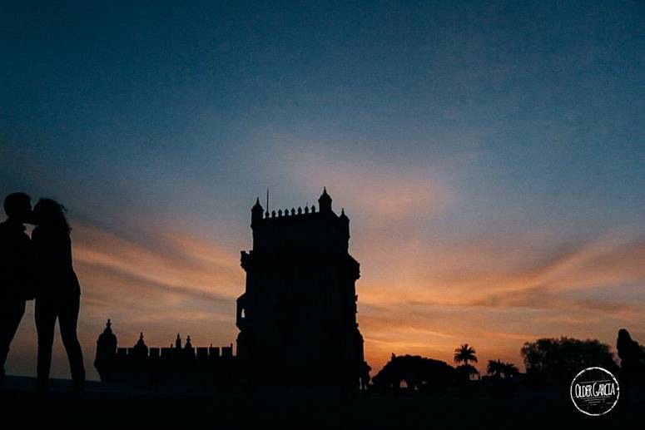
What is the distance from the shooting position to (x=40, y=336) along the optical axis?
8539mm

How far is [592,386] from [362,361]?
48.3 metres

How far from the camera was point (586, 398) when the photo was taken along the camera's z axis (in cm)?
948

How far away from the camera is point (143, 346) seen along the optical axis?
55.0 meters

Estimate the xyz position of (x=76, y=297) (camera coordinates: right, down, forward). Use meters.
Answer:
(-3.82, 1.28, 8.81)

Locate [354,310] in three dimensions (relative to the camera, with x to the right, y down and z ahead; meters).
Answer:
(3.26, 9.60, 56.94)

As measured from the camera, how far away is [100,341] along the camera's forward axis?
5644 centimetres

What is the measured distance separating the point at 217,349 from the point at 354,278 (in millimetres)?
15241

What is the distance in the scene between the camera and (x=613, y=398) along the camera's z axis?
9.12 m

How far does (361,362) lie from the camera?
5566cm

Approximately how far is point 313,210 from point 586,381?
47760mm

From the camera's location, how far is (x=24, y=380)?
15633mm

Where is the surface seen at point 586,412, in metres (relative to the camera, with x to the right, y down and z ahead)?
(4.56, 3.43, 9.82)

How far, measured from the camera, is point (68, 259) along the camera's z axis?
29.0ft

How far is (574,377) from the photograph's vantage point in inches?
369
